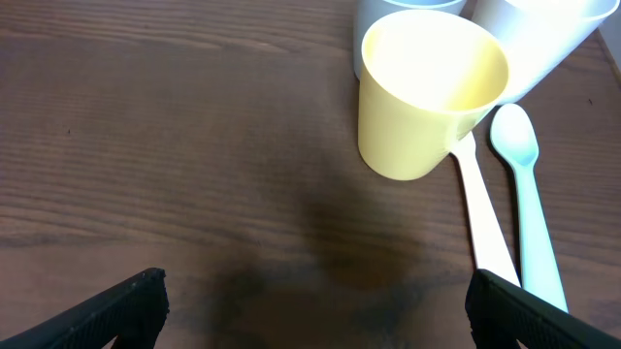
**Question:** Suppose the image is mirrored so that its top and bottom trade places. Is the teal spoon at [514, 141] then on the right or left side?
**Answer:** right

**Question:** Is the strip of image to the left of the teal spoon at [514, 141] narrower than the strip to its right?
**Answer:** no

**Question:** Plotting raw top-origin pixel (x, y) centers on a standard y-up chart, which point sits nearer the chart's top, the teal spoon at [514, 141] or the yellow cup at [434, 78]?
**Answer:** the teal spoon

